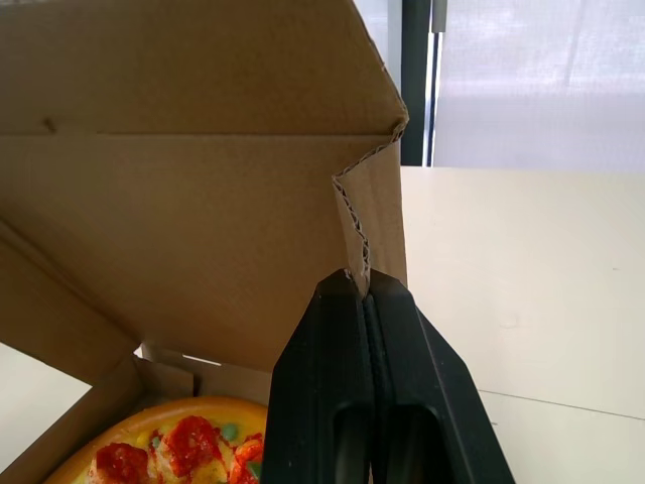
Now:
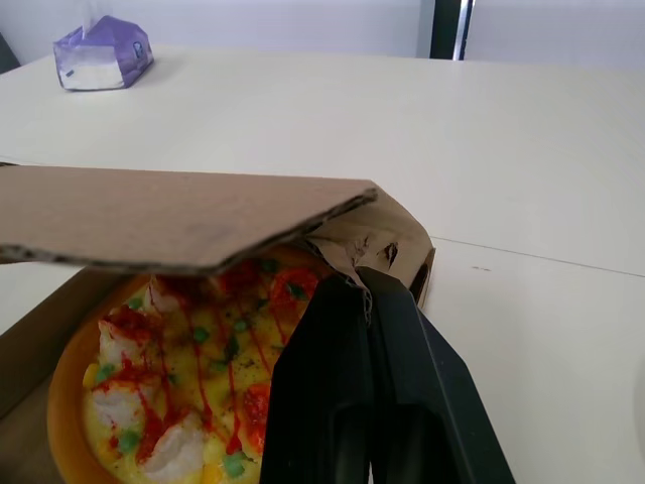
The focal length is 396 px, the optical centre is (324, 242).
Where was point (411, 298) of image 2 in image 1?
on the gripper
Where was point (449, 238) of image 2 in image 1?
hidden
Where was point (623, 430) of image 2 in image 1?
out of view
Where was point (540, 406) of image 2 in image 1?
out of view
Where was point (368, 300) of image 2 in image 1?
on the gripper
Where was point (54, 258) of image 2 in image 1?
on the gripper
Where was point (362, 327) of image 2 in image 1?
on the gripper
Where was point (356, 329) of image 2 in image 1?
on the gripper
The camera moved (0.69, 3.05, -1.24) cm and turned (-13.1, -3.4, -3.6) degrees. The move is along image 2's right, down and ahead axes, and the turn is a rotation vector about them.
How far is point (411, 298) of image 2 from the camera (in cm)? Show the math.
In image 1: it moves with the camera, so can't triangulate
Depth by eye ≈ 7.5 cm
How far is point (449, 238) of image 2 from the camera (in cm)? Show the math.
In image 1: hidden, so can't triangulate
Depth by eye ≈ 28.1 cm
